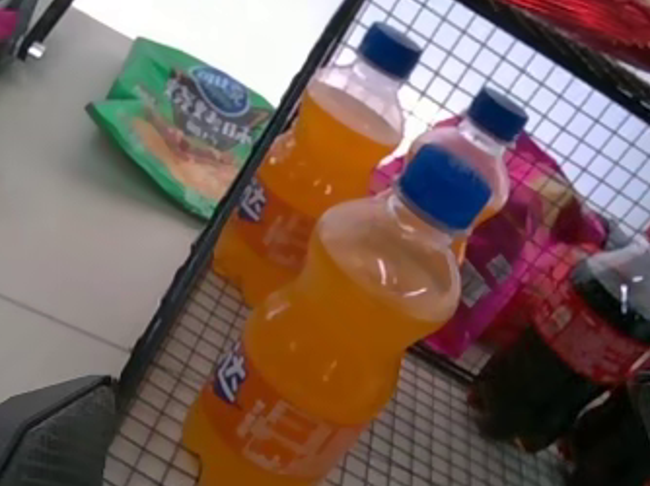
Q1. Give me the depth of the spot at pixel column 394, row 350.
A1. Close to 26.5 centimeters.

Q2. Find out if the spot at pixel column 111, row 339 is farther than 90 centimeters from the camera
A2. No

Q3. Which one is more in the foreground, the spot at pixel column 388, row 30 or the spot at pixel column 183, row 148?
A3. That's the spot at pixel column 388, row 30.

